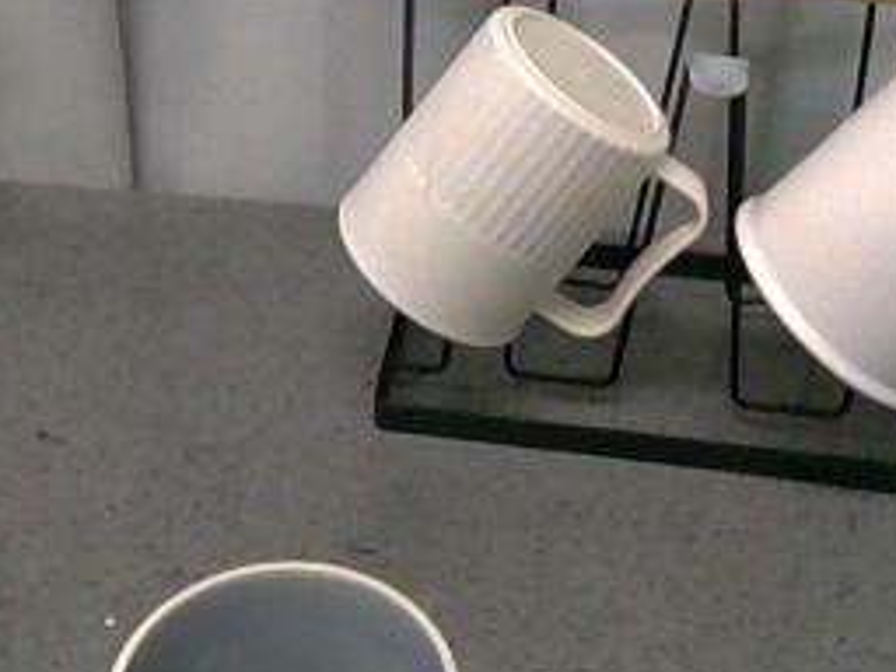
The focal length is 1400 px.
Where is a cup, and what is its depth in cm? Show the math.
Location: (540, 134)
Edges: (429, 327), (633, 78)
Span in pixels = √((633 − 429)² + (327 − 78)²) = 322 px
Real span ≈ 11.2 cm
Depth = focal length × real span / span in pixels = 1400 × 11.2 / 322 = 48.7 cm
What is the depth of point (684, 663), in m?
0.45
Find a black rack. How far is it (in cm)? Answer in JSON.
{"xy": [701, 383], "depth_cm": 56.4}
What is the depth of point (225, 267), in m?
0.64
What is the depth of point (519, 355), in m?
0.58
